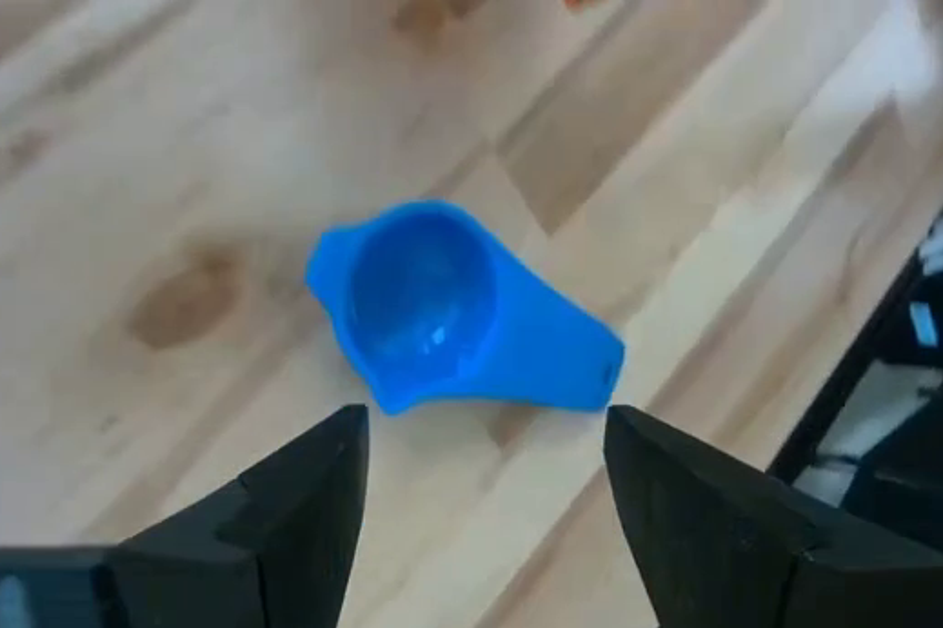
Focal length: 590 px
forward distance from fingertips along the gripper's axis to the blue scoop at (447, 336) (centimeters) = 7
